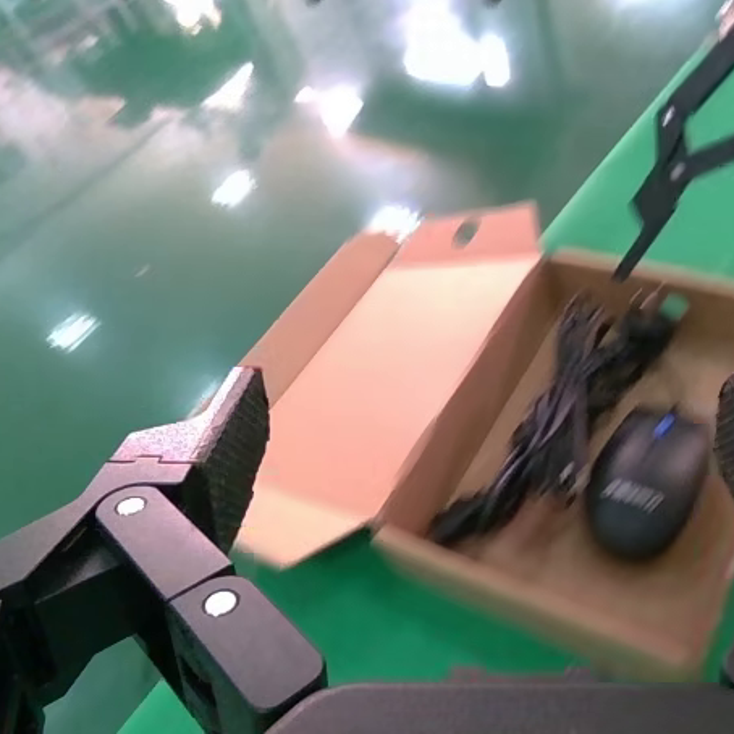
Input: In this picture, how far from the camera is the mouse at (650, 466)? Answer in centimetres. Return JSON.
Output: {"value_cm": 38.1}
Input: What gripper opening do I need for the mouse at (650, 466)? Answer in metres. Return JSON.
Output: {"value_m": 0.056}
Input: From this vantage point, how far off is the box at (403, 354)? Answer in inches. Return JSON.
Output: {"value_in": 20.5}
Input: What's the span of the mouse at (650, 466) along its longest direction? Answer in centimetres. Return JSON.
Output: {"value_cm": 8.6}
